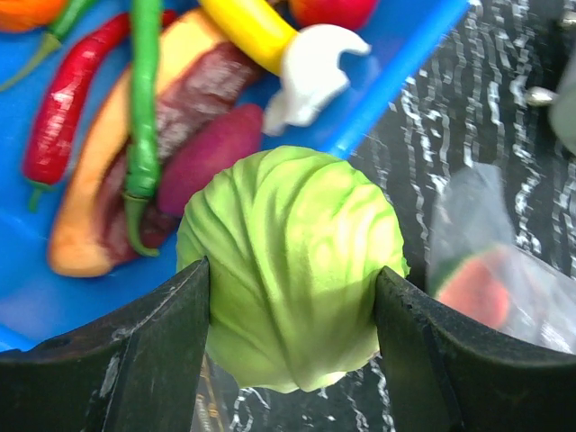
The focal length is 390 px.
(1) Is the yellow banana at (251, 26) more remote from the camera than the spot at (553, 214)? (yes/no)
Solution: No.
(2) Range to the point at (141, 98)?
Solution: It's roughly 25.6 cm from the lens.
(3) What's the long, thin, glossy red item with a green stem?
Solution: a red chilli pepper
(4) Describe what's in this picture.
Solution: A gripper is holding a pale green leafy item near a blue container of fruit and vegetable shapes, over a dark patterned surface.
(5) what depth is the green toy cabbage at (292, 243) at
Solution: Depth: 12.2 cm.
(6) Give me the range from the camera to the red chilli at (67, 98).
Solution: It's about 25.5 cm away.
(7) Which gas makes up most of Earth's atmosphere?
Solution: nitrogen
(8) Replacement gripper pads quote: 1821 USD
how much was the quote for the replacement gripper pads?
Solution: 1821 USD
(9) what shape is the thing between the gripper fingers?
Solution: It's roughly round, like a ball.
